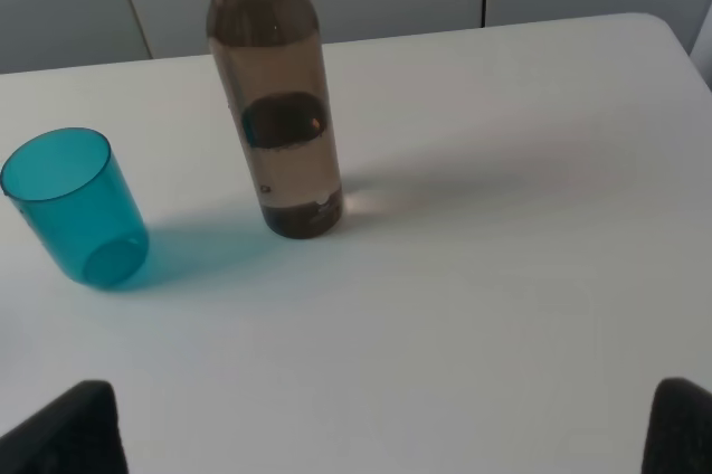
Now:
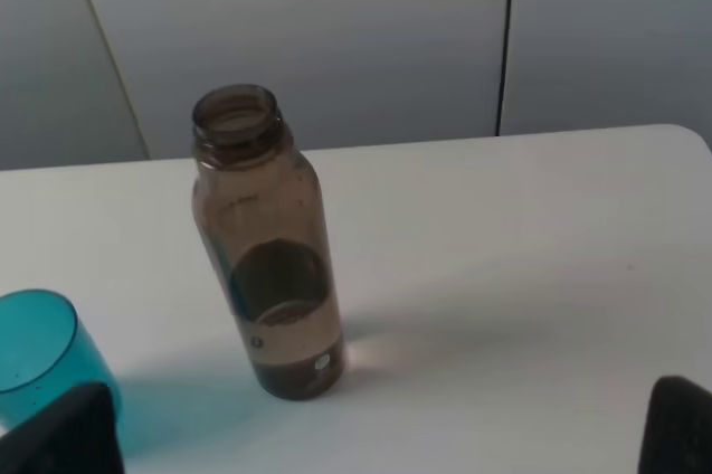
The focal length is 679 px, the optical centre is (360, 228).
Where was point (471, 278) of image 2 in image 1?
[457, 141]
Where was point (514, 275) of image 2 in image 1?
[497, 137]
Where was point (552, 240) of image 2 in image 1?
[532, 109]
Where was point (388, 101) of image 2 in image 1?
[380, 13]
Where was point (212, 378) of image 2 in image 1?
[226, 226]
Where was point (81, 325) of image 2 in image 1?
[109, 161]
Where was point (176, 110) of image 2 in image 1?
[180, 28]
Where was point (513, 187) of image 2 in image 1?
[496, 68]
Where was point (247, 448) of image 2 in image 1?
[260, 276]
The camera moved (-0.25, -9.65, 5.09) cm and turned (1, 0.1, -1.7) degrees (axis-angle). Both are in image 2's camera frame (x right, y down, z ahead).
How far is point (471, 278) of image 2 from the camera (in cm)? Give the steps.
In image 1: (457, 141)
Lens distortion: small
With the camera's turn undone = (457, 141) rotated by (-1, -0.1, 1.7) degrees = (458, 156)
Shift in y = 156 - 278 = -122 px
Pixels from centre = 156 - 228 = -72 px
Depth = (focal length * move down - pixels from centre * move ahead) / shift = (679 * (-9.65) - (-72) * 5.09) / (-122) = (-6552.35 - (-366.48)) / (-122) = -6185.87 / (-122) = 50.7 cm
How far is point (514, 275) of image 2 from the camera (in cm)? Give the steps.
In image 1: (497, 137)
Lens distortion: small
With the camera's turn undone = (497, 137) rotated by (-1, -0.1, 1.7) degrees = (498, 153)
Shift in y = 153 - 275 = -122 px
Pixels from centre = 153 - 228 = -75 px
Depth = (focal length * move down - pixels from centre * move ahead) / shift = (679 * (-9.65) - (-75) * 5.09) / (-122) = (-6552.35 - (-381.75)) / (-122) = -6170.6 / (-122) = 50.6 cm
